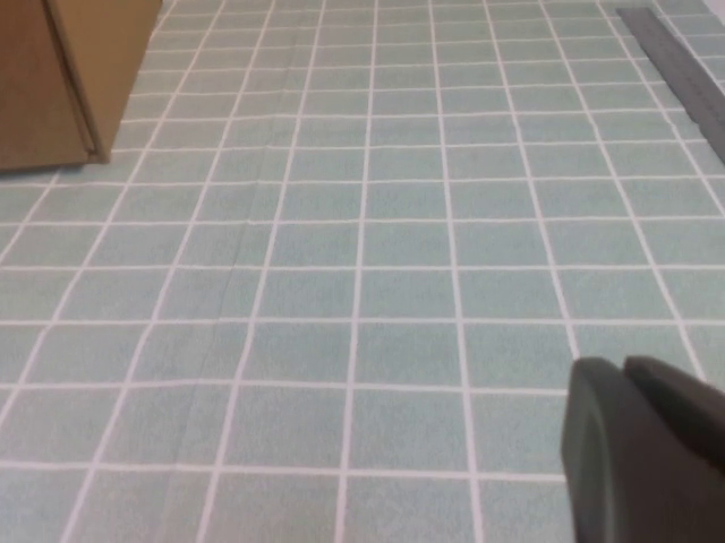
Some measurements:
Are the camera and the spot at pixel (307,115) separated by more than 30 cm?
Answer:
yes
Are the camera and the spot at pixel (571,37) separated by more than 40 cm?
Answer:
yes
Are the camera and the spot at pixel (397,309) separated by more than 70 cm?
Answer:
no
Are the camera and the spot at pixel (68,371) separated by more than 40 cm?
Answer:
no
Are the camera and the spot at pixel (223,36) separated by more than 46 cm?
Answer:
yes
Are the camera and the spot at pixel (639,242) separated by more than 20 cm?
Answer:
yes
